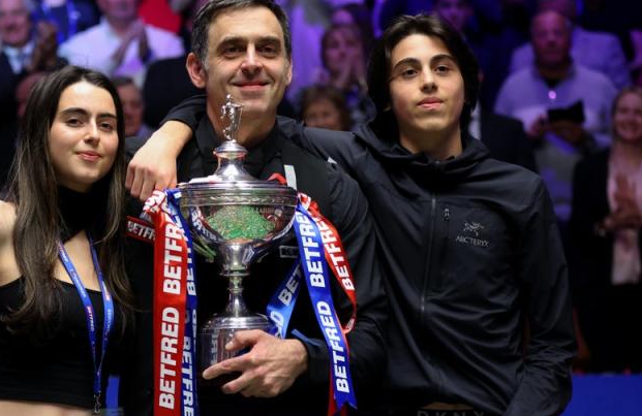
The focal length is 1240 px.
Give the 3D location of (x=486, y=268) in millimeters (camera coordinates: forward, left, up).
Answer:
(2965, -394, -145)

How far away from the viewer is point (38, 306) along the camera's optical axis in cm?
266

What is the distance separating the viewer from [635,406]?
4743 millimetres

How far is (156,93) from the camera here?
6.92m

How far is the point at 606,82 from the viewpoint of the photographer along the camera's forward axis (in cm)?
739

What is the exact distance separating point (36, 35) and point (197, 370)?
5.10m

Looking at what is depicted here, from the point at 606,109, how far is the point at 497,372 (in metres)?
4.70

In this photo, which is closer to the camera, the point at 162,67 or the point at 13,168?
the point at 13,168

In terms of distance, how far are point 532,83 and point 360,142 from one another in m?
4.34

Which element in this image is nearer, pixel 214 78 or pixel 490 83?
pixel 214 78

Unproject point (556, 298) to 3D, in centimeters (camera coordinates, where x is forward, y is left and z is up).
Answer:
(299, -56, -22)

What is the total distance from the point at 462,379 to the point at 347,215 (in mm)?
472

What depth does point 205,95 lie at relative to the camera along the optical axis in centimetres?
307

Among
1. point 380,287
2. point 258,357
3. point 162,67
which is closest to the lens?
point 258,357

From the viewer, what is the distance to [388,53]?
3054mm

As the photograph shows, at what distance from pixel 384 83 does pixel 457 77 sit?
7.8 inches

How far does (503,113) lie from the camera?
727 cm

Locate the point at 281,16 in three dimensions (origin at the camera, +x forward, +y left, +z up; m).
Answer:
(2.80, 0.09, 0.43)

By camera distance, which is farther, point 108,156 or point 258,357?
point 108,156

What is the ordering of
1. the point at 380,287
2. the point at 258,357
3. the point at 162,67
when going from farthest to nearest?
the point at 162,67 > the point at 380,287 > the point at 258,357

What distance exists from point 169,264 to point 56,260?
39 centimetres

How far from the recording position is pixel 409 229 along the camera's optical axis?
297 centimetres

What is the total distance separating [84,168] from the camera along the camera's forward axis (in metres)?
2.77
